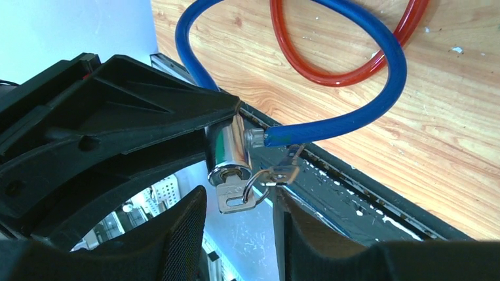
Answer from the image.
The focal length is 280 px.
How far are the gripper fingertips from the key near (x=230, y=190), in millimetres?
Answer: 7 mm
